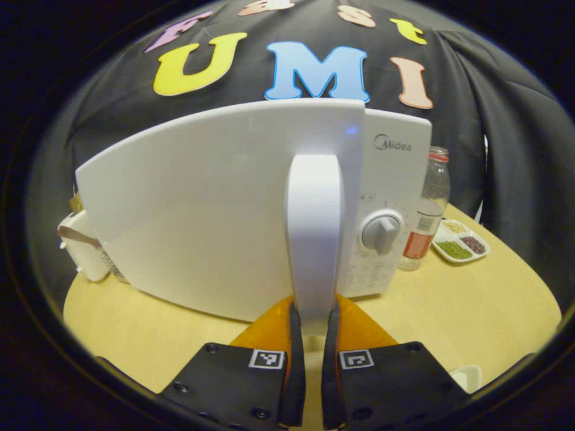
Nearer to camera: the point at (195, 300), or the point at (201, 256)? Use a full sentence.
From the camera's viewpoint, the closer of the point at (195, 300) and the point at (201, 256) is the point at (201, 256).
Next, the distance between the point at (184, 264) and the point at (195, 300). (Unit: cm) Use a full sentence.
Between the point at (184, 264) and the point at (195, 300), the distance is 7.0 centimeters.
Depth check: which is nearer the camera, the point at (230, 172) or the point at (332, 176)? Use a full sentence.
Between the point at (230, 172) and the point at (332, 176), the one more in the foreground is the point at (332, 176).
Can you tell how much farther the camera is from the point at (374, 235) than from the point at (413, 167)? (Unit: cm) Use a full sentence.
The depth gap between the point at (413, 167) and the farther point at (374, 235) is 3.2 centimeters.
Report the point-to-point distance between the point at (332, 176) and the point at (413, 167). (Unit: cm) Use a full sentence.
The point at (413, 167) lies at a distance from the point at (332, 176) of about 11.1 centimeters.
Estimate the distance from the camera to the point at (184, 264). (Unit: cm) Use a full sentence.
Judging by eye, the point at (184, 264) is 14.3 centimeters from the camera.
